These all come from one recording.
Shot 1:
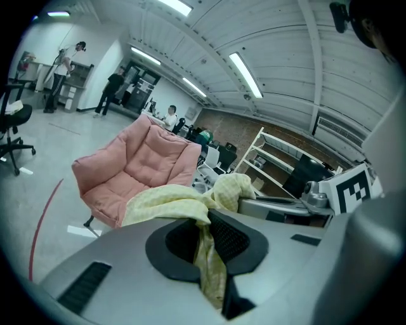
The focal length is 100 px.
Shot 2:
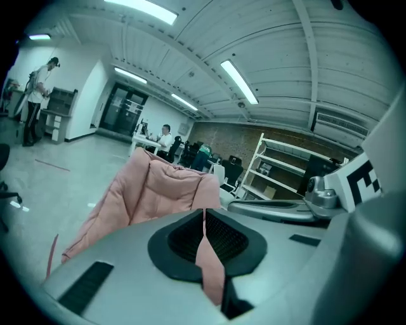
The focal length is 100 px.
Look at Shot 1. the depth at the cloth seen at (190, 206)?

Roughly 0.1m

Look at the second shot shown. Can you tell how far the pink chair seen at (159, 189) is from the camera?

Roughly 0.6m

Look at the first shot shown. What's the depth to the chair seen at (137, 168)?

Roughly 0.7m

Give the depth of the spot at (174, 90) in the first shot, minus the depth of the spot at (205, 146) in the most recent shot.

1.3m

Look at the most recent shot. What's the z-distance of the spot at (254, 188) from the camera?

Roughly 2.4m

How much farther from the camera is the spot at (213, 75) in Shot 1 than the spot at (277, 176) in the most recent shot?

0.3m

